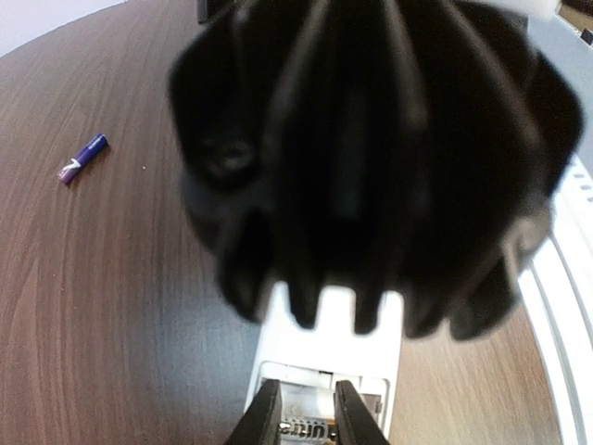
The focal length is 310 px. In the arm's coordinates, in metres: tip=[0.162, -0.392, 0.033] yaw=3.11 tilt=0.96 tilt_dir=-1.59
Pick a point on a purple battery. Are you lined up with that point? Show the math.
Purple battery: pixel (97, 143)
Where the gripper would land if lowered straight down: (308, 394)
Error right in the image ≈ -0.145 m
Error up in the image ≈ 0.141 m
Image right, in the arm's axes = (cos(yaw), sin(yaw)) = (cos(3.11), sin(3.11)) = (-1.000, 0.032)
Image up, in the arm's axes = (-sin(yaw), cos(yaw)) = (-0.032, -1.000)
Move = error right × image right + error up × image up = -0.145 × (-1.000, 0.032) + 0.141 × (-0.032, -1.000) = (0.140, -0.146) m
Goal = tip + move = (0.162, -0.392) + (0.140, -0.146) = (0.302, -0.538) m
Distance to move = √(0.140² + (-0.146)²) = 0.202 m
Lined up (within 0.02 m)? 0.202 ≥ 0.02, so no
